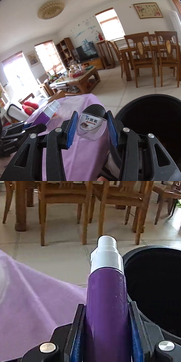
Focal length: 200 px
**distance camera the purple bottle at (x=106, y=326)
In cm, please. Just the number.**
9.7

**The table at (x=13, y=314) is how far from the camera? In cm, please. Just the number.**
26.0

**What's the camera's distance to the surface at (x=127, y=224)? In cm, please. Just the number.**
239.7

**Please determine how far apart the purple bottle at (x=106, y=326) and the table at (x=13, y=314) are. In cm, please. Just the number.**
20.1

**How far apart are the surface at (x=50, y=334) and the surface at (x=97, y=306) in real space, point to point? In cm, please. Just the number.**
15.8

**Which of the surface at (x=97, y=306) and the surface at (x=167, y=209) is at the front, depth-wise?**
surface at (x=97, y=306)

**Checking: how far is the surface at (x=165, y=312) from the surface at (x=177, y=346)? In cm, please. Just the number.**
47.9

